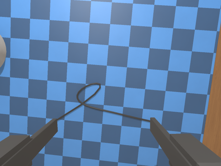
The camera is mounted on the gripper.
Measured in 3D, the distance from the spot at pixel (x=129, y=40) to the spot at pixel (x=44, y=29) is 15.7cm.
The real-world distance between the spot at pixel (x=199, y=56) and the spot at pixel (x=91, y=108) is approximately 21.6cm.
The distance from the spot at pixel (x=202, y=61) to the spot at pixel (x=159, y=6) is 12.3cm.
The estimated depth of the spot at pixel (x=44, y=29) from the camera is 22.4cm.
From the viewpoint of this photo, the spot at pixel (x=202, y=61) is 21.5cm away.
